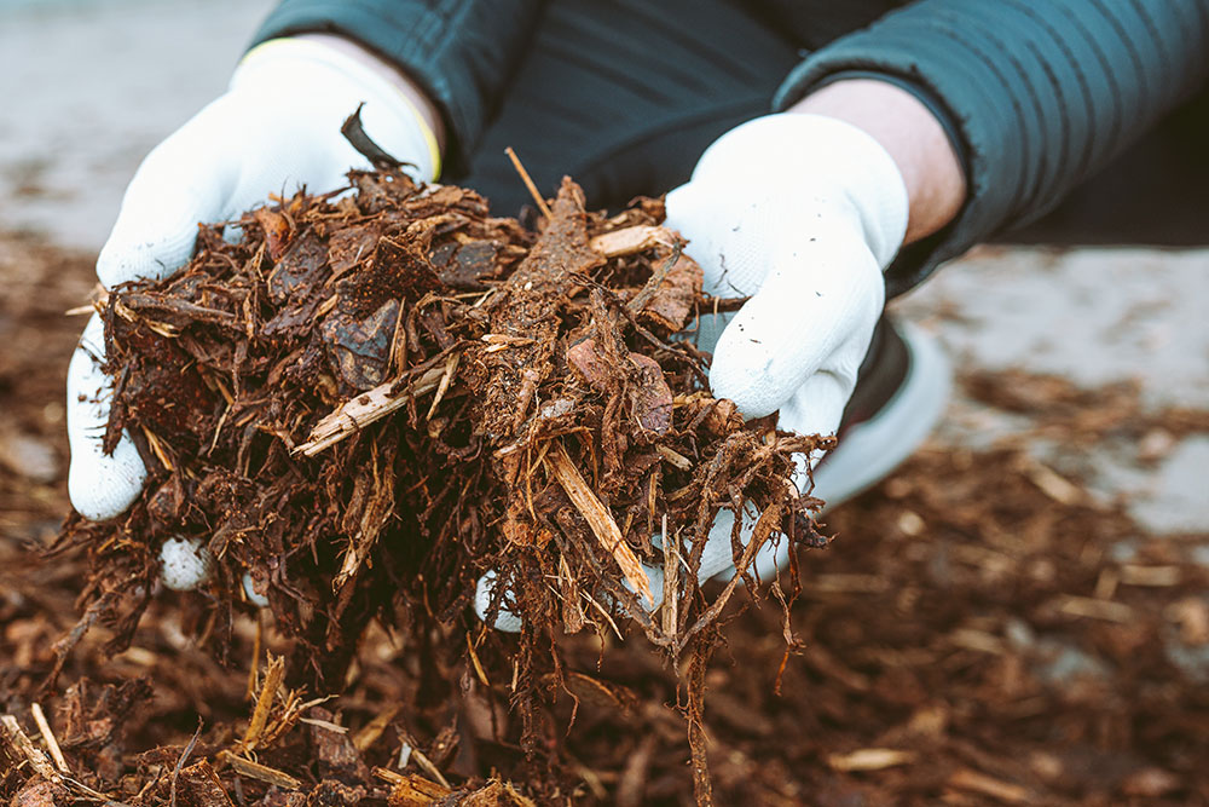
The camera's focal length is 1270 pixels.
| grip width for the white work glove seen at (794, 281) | 99 mm |
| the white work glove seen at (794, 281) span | 221 mm |
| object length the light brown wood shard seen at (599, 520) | 68 mm |
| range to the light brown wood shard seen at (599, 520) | 460 mm |
